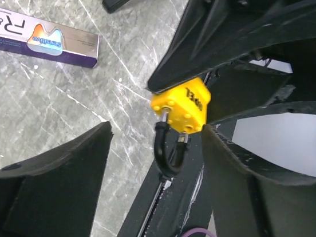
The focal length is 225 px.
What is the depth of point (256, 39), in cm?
11.5
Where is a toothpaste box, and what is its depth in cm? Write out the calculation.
Pixel: (40, 34)
Edges: (34, 56), (43, 19)
Size in the image = √((43 − 34)² + (56 − 19)²) = 38 px
True size ≈ 5.8 cm
Depth = focal length × true size / size in the image = 225 × 5.8 / 38 = 34.3 cm
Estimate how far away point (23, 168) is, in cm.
7.4
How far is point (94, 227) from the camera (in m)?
0.334
